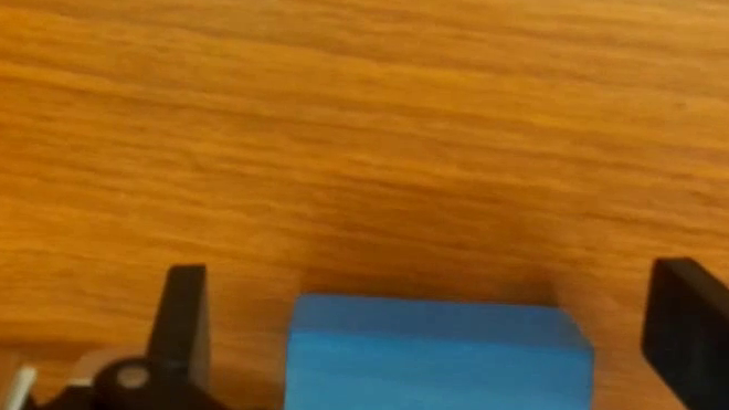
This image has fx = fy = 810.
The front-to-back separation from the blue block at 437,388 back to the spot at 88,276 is 3 centimetres.
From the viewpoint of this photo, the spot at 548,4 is 18 centimetres away.
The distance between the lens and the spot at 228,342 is 19 centimetres.
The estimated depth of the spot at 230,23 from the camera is 18 centimetres.
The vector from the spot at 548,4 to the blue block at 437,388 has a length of 8 centimetres.
